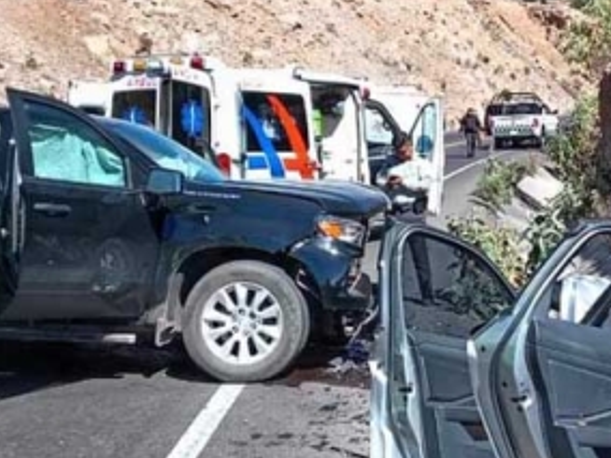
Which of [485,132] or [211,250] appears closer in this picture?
[211,250]

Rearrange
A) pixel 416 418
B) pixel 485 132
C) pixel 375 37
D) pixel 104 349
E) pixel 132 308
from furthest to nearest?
pixel 375 37, pixel 485 132, pixel 104 349, pixel 132 308, pixel 416 418

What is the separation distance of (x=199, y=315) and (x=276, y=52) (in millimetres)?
48079

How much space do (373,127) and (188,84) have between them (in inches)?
198

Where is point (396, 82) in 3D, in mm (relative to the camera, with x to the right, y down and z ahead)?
(4778, -7626, 60139)

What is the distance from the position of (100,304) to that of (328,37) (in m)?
52.6

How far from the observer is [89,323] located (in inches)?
315

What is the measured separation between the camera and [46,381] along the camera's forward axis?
844cm

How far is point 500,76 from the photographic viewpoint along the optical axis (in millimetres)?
69156

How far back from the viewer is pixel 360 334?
329 inches

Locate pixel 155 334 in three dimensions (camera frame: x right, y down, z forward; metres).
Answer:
(-0.99, 0.71, 7.95)

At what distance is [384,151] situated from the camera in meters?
18.4

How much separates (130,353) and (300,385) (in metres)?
1.82

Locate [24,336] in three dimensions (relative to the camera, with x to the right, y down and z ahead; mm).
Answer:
(-1874, 727, 8088)

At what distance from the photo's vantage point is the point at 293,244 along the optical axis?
7.92 m

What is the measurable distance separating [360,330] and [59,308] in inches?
78.9

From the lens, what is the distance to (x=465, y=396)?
14.6 feet

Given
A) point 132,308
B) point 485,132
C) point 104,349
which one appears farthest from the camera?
point 485,132

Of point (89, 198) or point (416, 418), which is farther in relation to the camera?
point (89, 198)

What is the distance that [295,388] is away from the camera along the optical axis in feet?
26.1

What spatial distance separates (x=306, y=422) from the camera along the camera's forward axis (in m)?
7.08

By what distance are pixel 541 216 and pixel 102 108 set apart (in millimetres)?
5684

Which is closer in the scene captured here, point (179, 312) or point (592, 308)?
point (592, 308)
